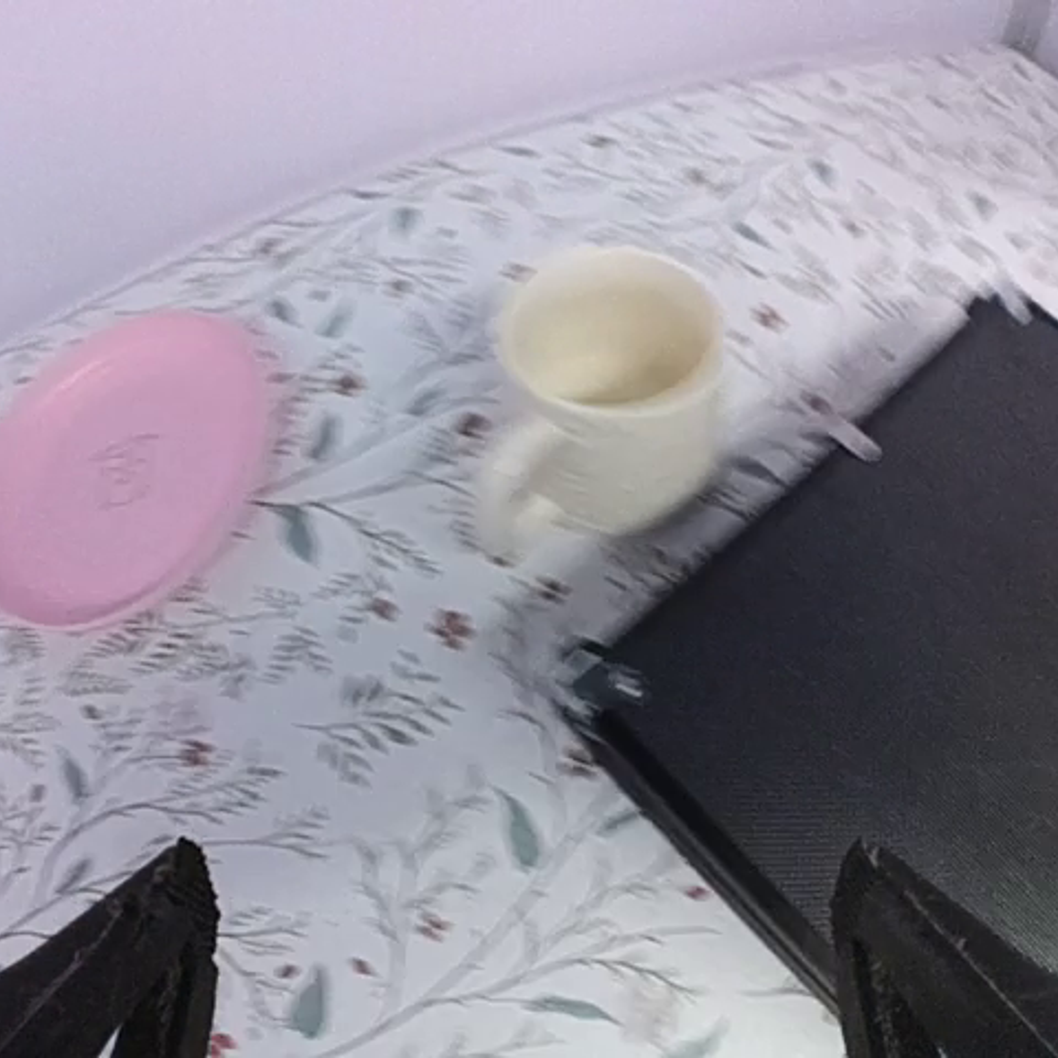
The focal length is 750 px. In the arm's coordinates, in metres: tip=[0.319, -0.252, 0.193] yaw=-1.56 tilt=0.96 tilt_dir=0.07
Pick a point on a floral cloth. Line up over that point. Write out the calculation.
Floral cloth: at (444, 891)
Spot straight below the gripper: (564, 900)
Offset right in the image ~ -0.046 m
Offset up in the image ~ 0.002 m
Image right, in the arm's axes = (cos(yaw), sin(yaw)) = (cos(-1.56), sin(-1.56)) = (0.011, -1.000)
Image up, in the arm's axes = (-sin(yaw), cos(yaw)) = (1.000, 0.011)
Move = offset right * image right + offset up * image up = -0.046 * (0.011, -1.000) + 0.002 * (1.000, 0.011) = (0.001, 0.046) m
New position = tip + move = (0.319, -0.252) + (0.001, 0.046) = (0.320, -0.206) m
Distance to move = sqrt(0.001**2 + 0.046**2) = 0.046 m
Lined up already (within 0.02 m)? 0.046 >= 0.02, so no
